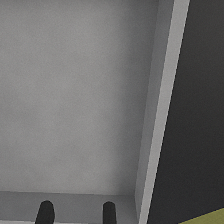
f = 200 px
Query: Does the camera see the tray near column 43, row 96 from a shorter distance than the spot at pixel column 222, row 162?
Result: yep
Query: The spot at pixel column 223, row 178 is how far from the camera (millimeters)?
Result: 191
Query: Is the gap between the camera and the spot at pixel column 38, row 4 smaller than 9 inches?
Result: yep
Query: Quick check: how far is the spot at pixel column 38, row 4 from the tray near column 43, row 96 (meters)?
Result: 0.060
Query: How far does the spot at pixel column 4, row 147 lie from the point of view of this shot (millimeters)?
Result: 167
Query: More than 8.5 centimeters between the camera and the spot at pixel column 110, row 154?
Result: yep
